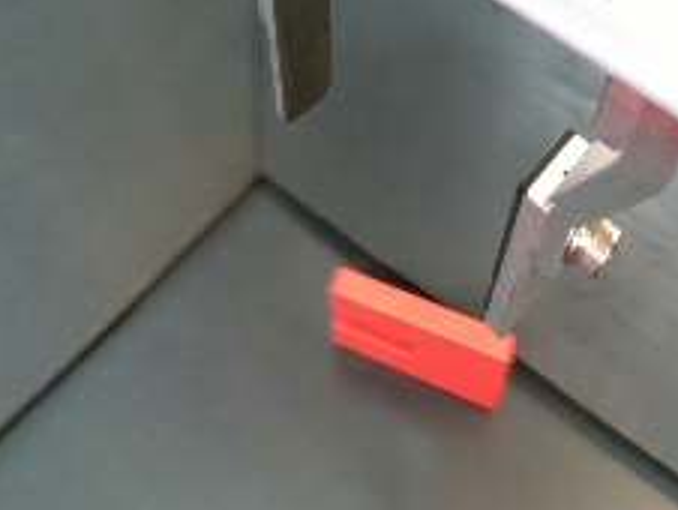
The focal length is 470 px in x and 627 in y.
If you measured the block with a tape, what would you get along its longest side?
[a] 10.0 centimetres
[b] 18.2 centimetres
[a] 10.0 centimetres
